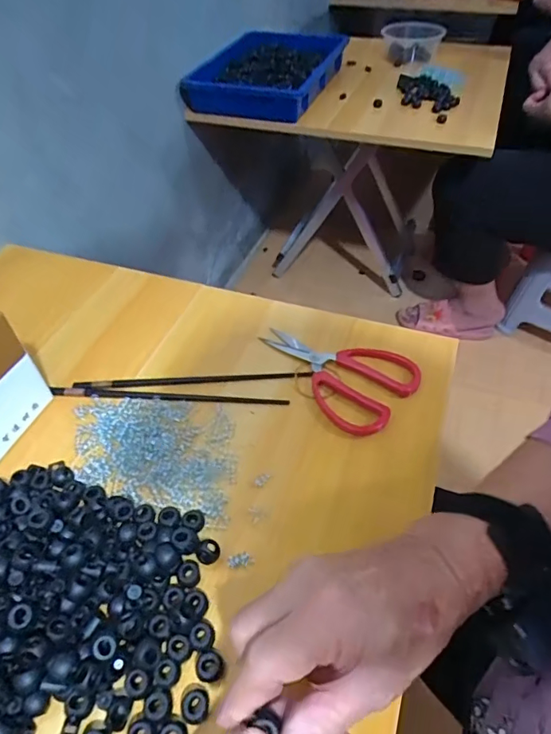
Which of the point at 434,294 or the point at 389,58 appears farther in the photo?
the point at 434,294

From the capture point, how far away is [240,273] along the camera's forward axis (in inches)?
57.18

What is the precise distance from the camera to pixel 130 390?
46.3cm

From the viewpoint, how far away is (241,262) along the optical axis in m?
1.451

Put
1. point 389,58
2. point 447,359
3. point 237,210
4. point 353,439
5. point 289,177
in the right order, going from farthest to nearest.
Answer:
1. point 289,177
2. point 237,210
3. point 389,58
4. point 447,359
5. point 353,439

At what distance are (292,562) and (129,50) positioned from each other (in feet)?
2.767

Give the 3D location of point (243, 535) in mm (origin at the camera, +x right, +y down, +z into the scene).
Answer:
(-25, 131, 369)

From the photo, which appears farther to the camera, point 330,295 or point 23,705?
point 330,295

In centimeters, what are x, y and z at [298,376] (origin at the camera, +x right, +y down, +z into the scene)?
(2.4, 0.9, 47.7)

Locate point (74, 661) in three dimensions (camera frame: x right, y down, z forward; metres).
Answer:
(-0.125, 0.184, 0.296)

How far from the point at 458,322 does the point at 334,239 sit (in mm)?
467

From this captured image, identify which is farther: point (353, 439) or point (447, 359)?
point (447, 359)

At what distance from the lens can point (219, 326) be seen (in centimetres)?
52.4

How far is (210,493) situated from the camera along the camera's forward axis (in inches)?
15.30

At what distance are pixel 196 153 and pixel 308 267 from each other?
0.492 m

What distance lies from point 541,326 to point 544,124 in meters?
0.498

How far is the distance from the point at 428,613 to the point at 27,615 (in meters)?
0.246

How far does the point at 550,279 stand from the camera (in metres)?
1.176

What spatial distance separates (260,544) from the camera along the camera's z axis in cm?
36.5

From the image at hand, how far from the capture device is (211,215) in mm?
1186

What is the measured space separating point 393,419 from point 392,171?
1043 millimetres

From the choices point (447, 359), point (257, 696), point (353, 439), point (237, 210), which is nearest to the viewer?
point (257, 696)

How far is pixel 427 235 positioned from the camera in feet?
5.024
